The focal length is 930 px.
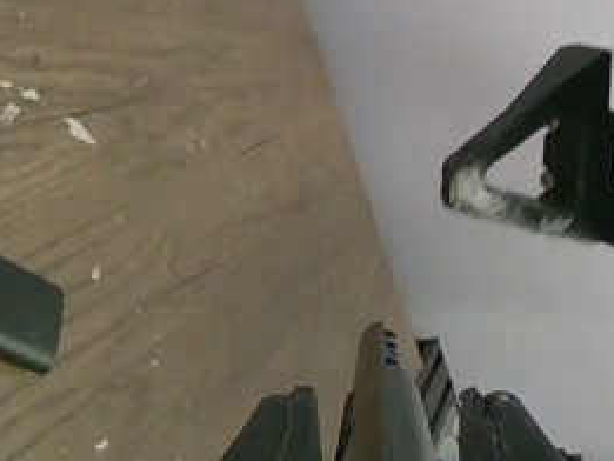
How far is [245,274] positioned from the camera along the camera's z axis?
59.3cm

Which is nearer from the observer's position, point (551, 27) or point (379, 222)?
point (551, 27)

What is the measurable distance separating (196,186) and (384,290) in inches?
12.41

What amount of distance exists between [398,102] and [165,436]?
49.2cm

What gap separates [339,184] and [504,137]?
0.54 m

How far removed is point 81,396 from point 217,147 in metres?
0.22

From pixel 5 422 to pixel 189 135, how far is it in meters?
0.24

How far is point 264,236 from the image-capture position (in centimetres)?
62.9

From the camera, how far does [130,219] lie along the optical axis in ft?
1.60

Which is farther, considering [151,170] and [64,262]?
[151,170]

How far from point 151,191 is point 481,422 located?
0.44m

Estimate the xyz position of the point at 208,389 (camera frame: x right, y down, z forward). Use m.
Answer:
(-0.052, 0.084, 0.518)

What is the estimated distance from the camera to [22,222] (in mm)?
410

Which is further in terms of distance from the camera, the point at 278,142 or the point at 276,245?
the point at 278,142

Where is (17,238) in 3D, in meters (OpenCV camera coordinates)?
(-0.122, 0.002, 0.405)

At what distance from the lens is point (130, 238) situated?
0.48m

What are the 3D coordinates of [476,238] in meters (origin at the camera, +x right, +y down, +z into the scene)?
(0.165, 0.007, 0.894)

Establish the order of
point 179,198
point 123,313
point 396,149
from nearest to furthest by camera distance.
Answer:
point 123,313 < point 179,198 < point 396,149

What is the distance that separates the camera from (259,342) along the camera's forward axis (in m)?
0.59

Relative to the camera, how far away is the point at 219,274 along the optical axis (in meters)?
0.56

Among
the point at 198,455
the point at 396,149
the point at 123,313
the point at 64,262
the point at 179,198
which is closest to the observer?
the point at 64,262

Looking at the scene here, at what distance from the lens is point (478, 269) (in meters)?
0.90

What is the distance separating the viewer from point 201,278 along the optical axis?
1.768 feet
